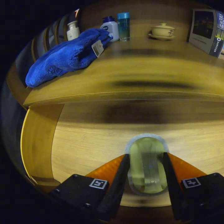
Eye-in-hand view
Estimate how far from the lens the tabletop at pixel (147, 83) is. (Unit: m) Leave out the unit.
0.105
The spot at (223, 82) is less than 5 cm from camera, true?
no
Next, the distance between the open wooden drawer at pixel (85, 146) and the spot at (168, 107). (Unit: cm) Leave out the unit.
20.8
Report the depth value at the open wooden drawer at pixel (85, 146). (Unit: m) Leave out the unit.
0.208
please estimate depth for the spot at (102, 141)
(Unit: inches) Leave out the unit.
8.0
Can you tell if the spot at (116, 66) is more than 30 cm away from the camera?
no
